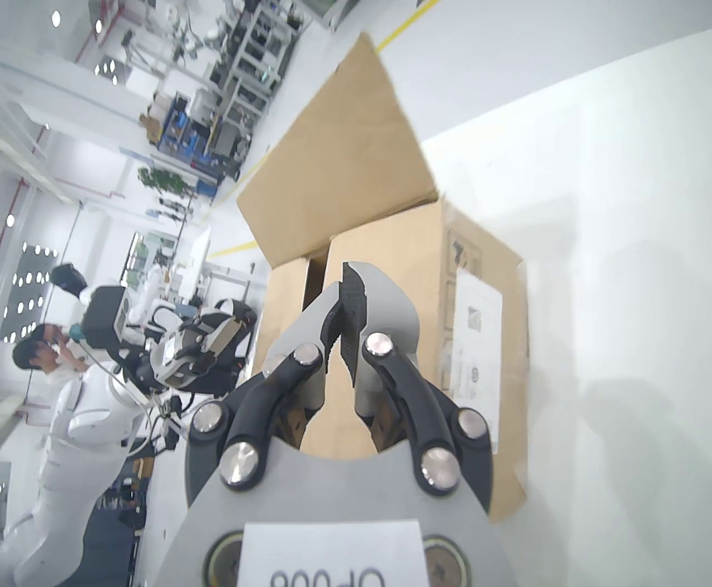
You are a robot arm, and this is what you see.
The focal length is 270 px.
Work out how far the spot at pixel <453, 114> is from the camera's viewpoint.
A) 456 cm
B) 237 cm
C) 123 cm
C)
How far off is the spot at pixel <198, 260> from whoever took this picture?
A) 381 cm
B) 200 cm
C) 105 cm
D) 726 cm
B)
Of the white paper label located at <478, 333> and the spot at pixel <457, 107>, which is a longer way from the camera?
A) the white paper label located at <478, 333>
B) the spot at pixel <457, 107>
B)
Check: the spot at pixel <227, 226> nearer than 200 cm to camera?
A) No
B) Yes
A)
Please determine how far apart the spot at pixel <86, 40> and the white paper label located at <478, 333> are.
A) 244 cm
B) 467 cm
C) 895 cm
C)
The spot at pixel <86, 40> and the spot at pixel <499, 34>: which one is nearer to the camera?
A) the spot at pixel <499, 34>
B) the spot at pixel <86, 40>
A)
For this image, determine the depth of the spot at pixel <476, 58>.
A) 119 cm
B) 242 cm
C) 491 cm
A)
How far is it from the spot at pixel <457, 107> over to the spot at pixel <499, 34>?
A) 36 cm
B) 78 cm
A)
